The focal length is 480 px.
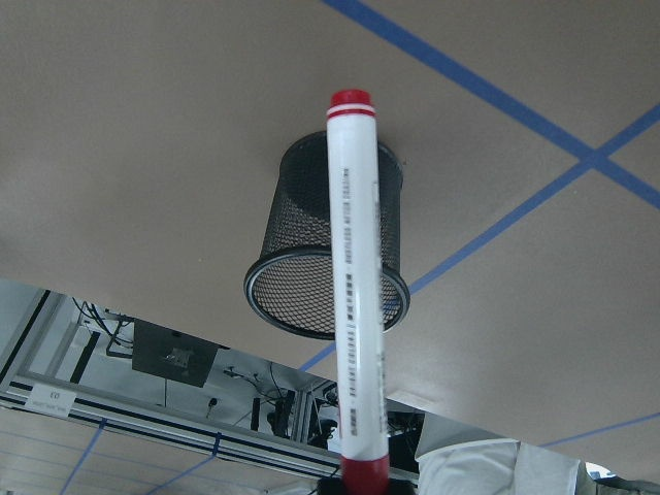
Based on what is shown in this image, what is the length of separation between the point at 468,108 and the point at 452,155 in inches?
1.45

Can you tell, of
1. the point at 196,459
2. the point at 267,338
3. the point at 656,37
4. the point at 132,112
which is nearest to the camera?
the point at 656,37

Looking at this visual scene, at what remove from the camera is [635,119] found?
0.904ft

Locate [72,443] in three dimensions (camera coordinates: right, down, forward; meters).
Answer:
(-0.632, 0.478, 1.172)

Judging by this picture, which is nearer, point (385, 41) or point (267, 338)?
point (385, 41)

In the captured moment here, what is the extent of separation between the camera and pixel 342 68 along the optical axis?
273mm

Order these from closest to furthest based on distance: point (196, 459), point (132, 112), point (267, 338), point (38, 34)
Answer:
1. point (38, 34)
2. point (132, 112)
3. point (267, 338)
4. point (196, 459)

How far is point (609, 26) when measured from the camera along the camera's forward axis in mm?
236

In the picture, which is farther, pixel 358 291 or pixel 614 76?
pixel 614 76

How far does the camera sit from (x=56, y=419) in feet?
3.320

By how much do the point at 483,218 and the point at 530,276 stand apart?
90mm

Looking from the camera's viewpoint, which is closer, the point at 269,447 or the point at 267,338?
the point at 267,338

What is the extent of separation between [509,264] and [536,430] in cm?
42.9

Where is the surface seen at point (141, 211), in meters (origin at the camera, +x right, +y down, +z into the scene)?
(-0.157, -0.031, 0.399)

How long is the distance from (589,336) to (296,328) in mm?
325

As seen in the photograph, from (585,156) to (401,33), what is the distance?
0.469 ft

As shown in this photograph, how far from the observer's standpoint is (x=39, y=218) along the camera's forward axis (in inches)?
16.62

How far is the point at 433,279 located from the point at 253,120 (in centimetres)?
21.6

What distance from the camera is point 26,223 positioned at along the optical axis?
0.430 meters

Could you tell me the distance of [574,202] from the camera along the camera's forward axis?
33.4 centimetres

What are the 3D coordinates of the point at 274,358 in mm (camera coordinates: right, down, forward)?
(-69, 137, 602)

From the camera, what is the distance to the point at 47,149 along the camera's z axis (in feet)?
1.153

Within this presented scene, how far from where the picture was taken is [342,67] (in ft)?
0.895
